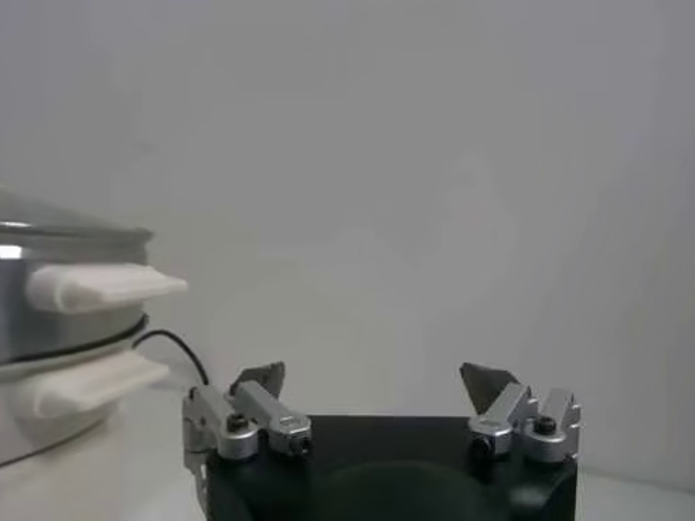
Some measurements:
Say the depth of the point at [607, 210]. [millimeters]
The point at [607, 210] sits 501 millimeters from the camera.
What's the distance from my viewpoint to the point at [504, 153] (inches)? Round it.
Measured from the camera, the point at [504, 153] is 21 inches away.
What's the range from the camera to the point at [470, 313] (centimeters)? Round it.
From the lens, the point at [470, 313] is about 54 centimeters away.
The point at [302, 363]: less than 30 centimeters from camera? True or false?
false
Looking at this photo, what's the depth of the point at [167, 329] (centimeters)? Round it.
The distance from the camera to the point at [167, 329] is 64 centimeters.
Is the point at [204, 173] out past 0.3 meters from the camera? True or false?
true
